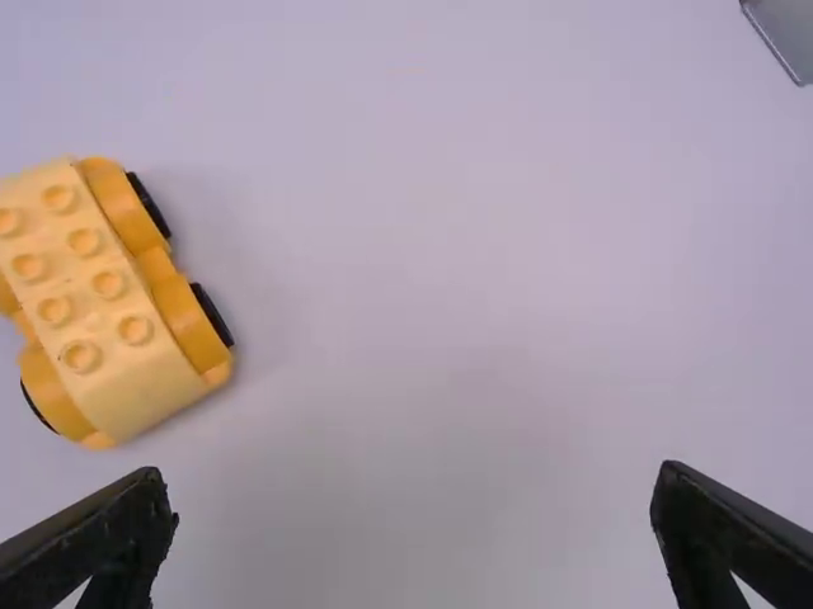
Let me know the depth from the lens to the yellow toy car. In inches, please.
5.9 inches
